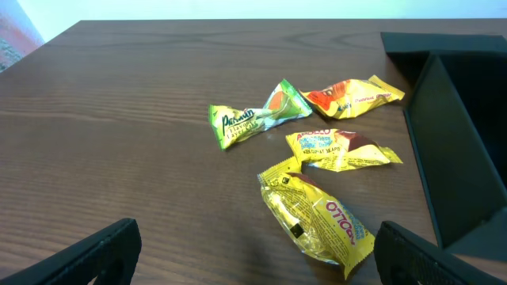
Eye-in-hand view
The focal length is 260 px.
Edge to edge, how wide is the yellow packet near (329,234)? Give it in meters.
Maybe 0.049m.
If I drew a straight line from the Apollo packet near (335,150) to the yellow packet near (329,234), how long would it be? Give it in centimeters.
approx 9.5cm
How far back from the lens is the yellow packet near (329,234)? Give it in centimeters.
Maybe 19.9cm.
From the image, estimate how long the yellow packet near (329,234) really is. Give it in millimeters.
close to 104mm
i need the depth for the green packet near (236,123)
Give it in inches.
About 11.5in.
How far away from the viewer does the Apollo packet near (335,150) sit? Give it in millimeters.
Maybe 265mm.
